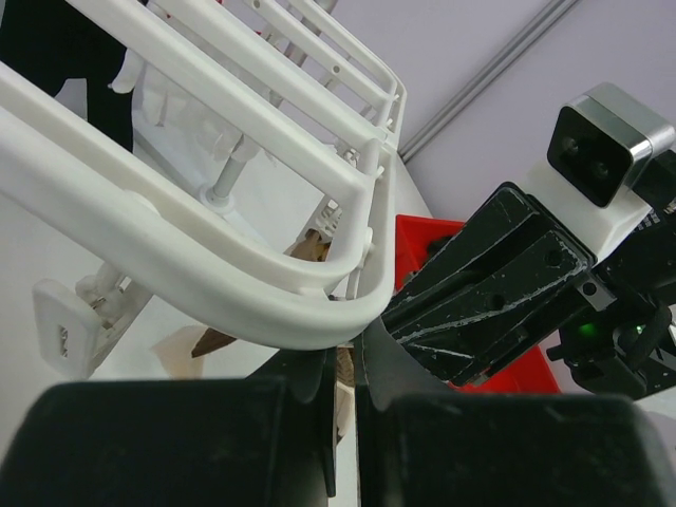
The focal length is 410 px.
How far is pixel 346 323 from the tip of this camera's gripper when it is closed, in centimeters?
5.0

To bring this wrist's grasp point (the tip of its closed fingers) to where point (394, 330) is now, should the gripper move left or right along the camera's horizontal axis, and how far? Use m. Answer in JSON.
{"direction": "right", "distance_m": 0.023}

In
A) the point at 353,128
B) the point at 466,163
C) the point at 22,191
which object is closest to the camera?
the point at 22,191

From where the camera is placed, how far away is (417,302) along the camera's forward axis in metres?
0.199

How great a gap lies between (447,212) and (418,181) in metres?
0.124

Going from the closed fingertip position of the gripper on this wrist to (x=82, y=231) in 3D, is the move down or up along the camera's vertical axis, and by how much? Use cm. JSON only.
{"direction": "up", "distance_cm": 2.4}

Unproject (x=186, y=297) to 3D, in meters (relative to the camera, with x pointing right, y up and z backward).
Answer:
(-0.032, -0.009, -0.084)

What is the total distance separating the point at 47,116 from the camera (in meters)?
0.091

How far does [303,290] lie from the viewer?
0.341ft

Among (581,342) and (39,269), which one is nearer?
(581,342)

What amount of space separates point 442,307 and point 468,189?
2.789 ft

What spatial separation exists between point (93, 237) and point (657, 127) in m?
0.207

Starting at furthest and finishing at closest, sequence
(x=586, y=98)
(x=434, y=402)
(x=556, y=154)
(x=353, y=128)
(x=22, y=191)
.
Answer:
(x=353, y=128) > (x=556, y=154) > (x=586, y=98) > (x=22, y=191) > (x=434, y=402)

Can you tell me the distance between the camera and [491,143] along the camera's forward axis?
94.8cm

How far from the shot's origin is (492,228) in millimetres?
205

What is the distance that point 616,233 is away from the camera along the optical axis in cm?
19.5

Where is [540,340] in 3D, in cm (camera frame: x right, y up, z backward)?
(10.5, -4.6, -21.8)

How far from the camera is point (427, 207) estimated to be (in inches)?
41.27

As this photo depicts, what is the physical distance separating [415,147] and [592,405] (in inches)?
43.30

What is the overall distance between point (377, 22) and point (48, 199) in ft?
2.331

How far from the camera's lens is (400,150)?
1.103m

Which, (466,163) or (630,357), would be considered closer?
(630,357)

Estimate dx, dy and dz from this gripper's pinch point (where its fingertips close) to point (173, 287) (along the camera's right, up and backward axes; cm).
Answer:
(-3.6, 1.2, 6.5)

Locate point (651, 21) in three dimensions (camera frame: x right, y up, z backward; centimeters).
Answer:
(53.9, 40.7, -71.6)

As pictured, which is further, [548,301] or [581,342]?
[581,342]

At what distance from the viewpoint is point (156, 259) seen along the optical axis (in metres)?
0.082
